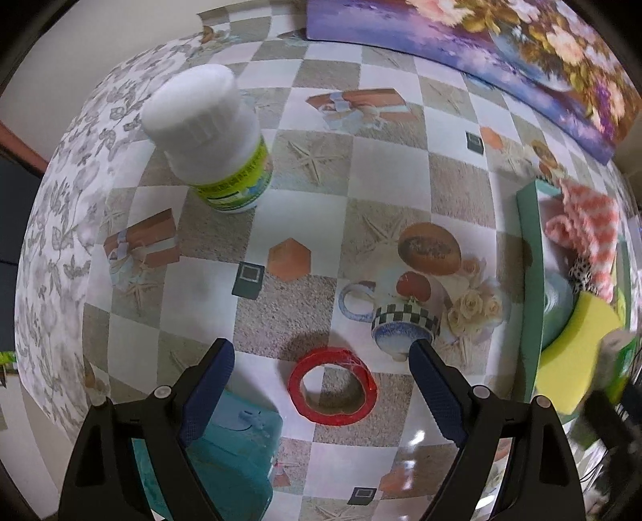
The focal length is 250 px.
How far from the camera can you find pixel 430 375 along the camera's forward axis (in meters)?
0.088

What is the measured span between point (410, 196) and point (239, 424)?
0.633 ft

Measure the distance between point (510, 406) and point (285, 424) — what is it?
14.7 centimetres

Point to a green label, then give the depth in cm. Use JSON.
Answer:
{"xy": [237, 184], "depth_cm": 13.1}

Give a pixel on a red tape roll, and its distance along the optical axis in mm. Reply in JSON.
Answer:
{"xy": [333, 385], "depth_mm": 158}

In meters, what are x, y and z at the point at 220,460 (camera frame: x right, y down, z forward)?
(-0.041, 0.077, 0.074)

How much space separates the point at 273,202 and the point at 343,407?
0.518ft

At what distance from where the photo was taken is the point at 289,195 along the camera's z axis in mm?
176

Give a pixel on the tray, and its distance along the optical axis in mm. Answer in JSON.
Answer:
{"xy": [528, 257], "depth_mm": 157}

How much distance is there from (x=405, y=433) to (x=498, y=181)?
0.237 m

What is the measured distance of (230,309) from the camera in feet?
0.543

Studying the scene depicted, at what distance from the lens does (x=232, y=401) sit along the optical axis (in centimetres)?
13.7

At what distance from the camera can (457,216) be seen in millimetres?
172

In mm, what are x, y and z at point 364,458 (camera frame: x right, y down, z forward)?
(34, 140, 148)

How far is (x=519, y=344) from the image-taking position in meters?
0.156

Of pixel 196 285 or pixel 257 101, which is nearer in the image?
pixel 196 285

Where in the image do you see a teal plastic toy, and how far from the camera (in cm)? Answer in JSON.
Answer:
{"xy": [237, 457], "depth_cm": 7.9}

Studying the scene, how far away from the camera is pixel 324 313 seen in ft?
0.538

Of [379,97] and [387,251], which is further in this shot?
[379,97]

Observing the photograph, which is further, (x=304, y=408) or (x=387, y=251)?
(x=387, y=251)

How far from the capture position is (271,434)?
120 millimetres
